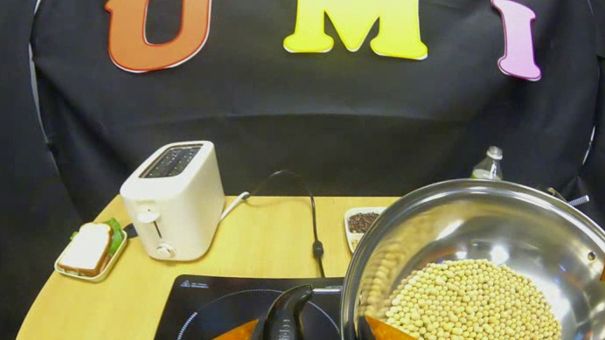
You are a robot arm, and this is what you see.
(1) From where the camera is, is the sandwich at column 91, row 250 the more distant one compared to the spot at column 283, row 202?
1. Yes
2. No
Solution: 2.
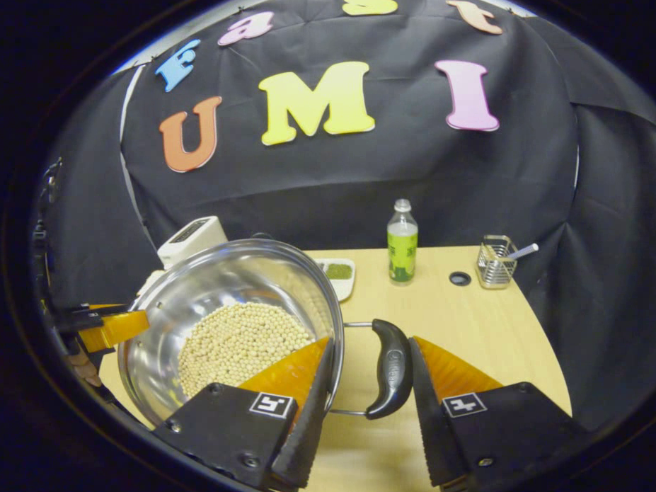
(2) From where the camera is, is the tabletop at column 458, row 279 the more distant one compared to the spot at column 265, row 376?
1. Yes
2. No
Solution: 1.
